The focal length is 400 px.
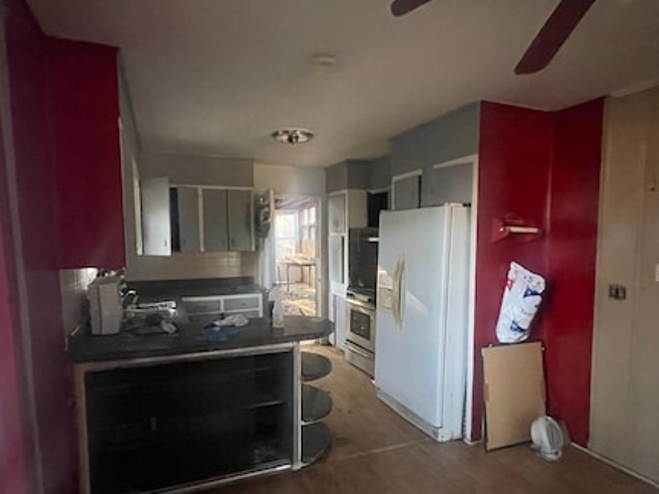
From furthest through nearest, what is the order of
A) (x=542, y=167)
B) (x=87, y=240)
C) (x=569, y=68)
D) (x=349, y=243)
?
1. (x=349, y=243)
2. (x=542, y=167)
3. (x=569, y=68)
4. (x=87, y=240)

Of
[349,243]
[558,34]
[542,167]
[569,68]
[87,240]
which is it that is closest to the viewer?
[558,34]

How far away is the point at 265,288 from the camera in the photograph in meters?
4.72

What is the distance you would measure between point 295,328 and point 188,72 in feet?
5.18

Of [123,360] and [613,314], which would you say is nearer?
[123,360]

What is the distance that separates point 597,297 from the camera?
276 cm

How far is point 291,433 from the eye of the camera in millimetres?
2418

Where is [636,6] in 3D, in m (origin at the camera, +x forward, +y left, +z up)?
(1.68, -1.18, 0.92)

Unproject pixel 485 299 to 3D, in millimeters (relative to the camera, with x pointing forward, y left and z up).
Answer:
(2895, -1095, -379)

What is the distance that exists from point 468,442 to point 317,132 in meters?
2.70

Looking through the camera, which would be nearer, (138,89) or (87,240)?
(87,240)

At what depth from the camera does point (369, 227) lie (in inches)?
182

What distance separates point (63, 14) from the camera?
164cm

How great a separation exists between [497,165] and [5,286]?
2.79m

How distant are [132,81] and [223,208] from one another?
2287 mm

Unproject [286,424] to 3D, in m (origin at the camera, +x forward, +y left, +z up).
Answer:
(2.44, 0.27, -1.11)

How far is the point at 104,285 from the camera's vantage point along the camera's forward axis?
2242 mm

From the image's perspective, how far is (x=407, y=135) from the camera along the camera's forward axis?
3.58 meters

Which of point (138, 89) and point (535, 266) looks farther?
point (535, 266)

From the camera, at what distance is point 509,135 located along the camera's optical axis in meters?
2.90

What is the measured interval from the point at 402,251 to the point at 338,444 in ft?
4.95

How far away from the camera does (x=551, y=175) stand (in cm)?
304

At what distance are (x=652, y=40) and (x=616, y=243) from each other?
47.1 inches
